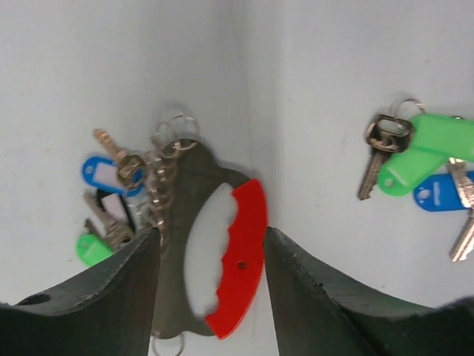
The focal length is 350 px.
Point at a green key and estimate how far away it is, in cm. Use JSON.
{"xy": [93, 249], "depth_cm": 26.7}
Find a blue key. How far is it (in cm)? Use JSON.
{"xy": [434, 194], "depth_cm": 20.7}
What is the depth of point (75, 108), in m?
0.26
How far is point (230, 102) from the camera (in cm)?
22.9
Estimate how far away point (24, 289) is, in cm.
28.9
